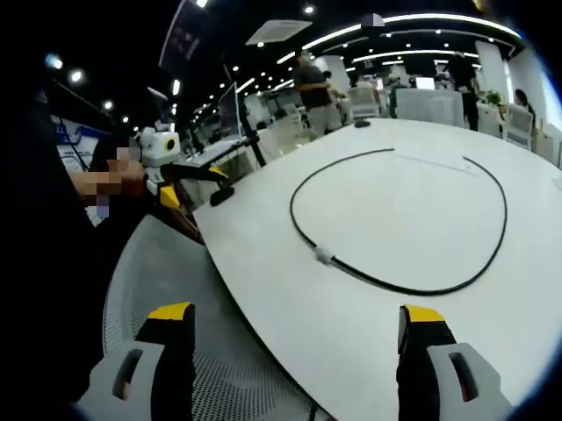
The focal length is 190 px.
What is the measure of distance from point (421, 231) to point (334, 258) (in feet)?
0.513

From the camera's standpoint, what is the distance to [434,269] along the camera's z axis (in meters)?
0.189

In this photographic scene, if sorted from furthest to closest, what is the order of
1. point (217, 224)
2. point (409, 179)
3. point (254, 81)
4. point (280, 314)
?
point (254, 81)
point (217, 224)
point (409, 179)
point (280, 314)

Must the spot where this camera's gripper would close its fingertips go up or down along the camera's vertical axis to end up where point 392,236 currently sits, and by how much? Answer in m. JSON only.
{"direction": "up", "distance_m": 0.032}

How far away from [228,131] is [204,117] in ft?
17.213

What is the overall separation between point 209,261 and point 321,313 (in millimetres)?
286

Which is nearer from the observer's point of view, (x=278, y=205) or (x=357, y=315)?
(x=357, y=315)

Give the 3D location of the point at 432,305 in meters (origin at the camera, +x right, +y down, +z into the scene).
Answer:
(0.172, 0.105, 0.154)

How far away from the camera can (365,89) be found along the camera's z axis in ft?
7.256

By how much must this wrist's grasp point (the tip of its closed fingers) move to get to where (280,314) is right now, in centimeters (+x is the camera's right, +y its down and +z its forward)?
(-1.6, 6.7, 9.9)

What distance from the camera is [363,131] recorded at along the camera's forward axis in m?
0.802

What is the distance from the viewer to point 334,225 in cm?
33.4

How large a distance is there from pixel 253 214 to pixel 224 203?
17.9 centimetres

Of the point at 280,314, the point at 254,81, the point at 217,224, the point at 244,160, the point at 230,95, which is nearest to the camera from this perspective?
the point at 280,314

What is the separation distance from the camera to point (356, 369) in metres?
0.136

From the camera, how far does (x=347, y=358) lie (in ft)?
0.495

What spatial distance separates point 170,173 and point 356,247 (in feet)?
1.254

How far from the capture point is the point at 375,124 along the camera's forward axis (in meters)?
0.868

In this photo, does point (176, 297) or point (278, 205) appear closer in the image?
point (176, 297)

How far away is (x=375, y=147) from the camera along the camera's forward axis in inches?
22.85

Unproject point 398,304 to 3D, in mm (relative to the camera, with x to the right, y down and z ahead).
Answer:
(131, 105, 178)

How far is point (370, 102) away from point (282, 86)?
394.7 centimetres

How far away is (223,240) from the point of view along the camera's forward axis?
1.357 ft

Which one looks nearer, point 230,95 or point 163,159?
point 163,159

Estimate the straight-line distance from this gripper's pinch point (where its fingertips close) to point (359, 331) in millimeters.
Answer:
112

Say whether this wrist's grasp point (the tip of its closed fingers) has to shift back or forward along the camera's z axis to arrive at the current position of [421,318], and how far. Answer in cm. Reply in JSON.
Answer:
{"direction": "back", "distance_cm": 5.6}

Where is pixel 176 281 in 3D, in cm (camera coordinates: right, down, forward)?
(-19.6, 11.1, 26.9)
